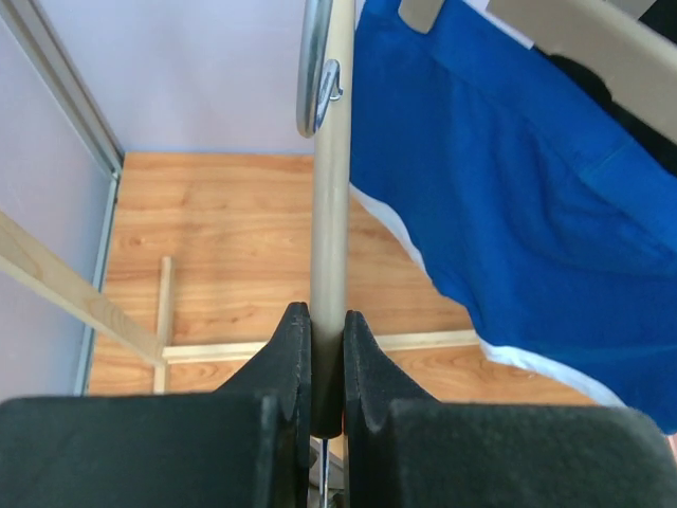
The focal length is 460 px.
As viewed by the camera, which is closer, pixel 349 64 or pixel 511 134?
pixel 349 64

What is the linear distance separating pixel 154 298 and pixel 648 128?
57.4 cm

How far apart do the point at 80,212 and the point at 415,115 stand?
1.657 ft

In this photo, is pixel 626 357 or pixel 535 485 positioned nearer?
pixel 535 485

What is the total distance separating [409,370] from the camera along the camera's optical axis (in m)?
0.607

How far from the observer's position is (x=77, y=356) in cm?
57.3

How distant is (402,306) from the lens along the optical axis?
2.107 ft

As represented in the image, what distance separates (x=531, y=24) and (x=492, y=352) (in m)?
0.262

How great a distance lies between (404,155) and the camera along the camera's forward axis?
1.072 feet

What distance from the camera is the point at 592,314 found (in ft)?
0.989

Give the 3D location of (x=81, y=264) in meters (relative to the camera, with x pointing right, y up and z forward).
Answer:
(-0.342, -0.013, 0.602)

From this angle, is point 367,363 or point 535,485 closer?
point 535,485

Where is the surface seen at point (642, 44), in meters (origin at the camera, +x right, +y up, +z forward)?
(0.123, 0.085, 0.185)

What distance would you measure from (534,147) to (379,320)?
0.407 meters

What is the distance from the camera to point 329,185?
0.393 feet

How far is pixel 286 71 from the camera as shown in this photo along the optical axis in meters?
0.568

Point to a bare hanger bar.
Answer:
(334, 189)

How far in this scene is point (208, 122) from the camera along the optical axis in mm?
649
